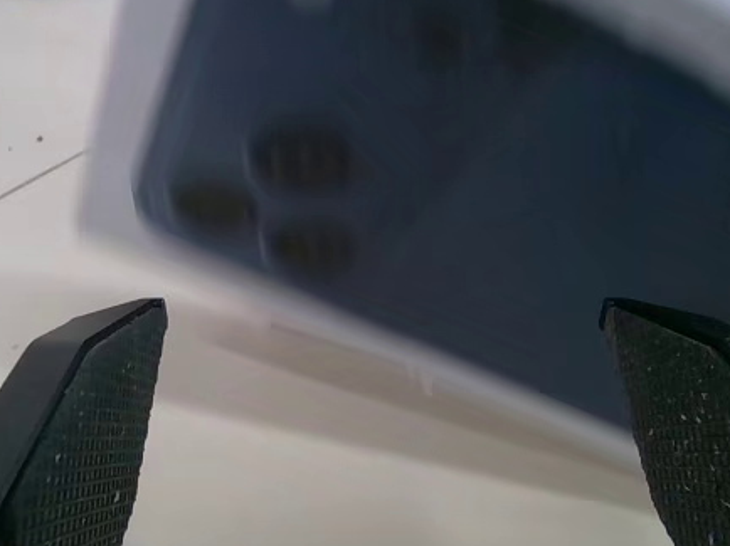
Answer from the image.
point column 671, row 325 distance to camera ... 9 cm
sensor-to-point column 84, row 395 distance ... 7 cm
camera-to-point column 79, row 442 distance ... 7 cm
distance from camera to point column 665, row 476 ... 9 cm
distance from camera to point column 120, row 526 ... 8 cm
